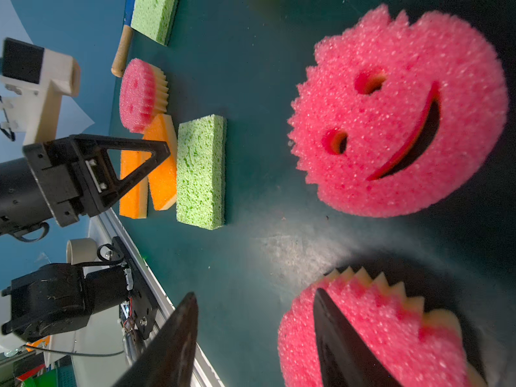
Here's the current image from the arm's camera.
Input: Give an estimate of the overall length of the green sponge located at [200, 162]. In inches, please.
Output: 4.5 inches.
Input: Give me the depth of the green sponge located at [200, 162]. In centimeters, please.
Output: 24.6 centimeters.
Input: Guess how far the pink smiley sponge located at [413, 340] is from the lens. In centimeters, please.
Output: 10.4 centimeters.
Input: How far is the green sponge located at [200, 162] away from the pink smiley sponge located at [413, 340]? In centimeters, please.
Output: 21.5 centimeters.
